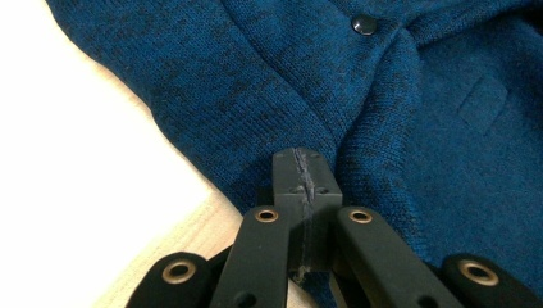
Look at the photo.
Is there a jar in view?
Nope.

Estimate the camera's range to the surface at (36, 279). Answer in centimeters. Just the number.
9.6

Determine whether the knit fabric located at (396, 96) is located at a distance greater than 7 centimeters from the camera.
Yep.

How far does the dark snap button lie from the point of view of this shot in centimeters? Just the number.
13.6

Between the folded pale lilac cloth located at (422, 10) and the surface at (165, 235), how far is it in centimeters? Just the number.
No folded pale lilac cloth in view.

